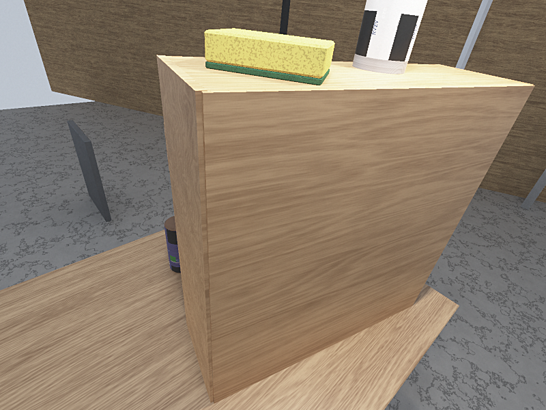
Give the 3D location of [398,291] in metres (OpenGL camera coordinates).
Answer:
(0.250, -0.172, -0.584)

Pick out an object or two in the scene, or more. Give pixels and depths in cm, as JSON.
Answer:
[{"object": "sponge", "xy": [269, 55], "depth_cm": 26.2}]

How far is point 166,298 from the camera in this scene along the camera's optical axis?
628 mm

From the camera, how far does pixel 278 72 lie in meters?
0.268

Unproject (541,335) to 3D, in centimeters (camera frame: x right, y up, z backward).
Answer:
(146.4, -71.2, -159.7)

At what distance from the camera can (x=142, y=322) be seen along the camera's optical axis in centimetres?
57.7

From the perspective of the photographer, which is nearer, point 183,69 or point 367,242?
point 183,69

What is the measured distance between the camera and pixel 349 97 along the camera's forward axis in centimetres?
26.9

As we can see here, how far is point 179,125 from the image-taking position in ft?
0.908

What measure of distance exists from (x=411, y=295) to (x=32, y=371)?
719 mm

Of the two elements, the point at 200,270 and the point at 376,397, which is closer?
the point at 200,270

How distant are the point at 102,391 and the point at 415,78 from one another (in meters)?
0.647

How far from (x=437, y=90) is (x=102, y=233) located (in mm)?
2108

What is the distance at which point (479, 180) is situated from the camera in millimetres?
488

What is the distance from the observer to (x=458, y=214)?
0.523m

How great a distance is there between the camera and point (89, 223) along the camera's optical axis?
200.9cm

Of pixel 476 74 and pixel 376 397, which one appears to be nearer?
pixel 476 74

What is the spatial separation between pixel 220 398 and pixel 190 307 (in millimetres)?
151
